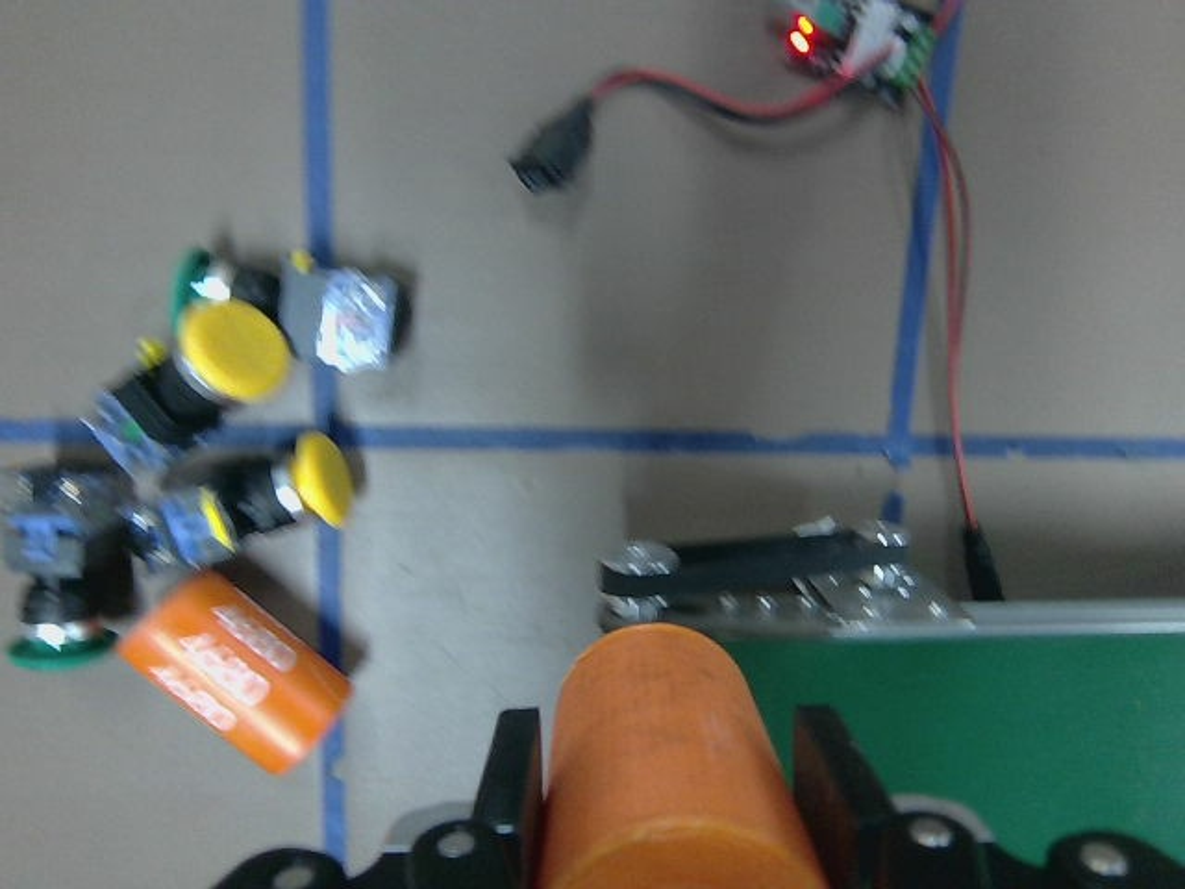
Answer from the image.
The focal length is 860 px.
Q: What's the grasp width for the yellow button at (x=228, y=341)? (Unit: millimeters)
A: 38
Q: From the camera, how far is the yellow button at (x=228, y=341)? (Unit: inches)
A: 11.4
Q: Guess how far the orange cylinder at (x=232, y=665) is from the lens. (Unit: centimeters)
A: 32.4
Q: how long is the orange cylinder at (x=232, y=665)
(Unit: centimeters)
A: 7.7
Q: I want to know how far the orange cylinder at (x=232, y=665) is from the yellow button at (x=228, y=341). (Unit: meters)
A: 0.124
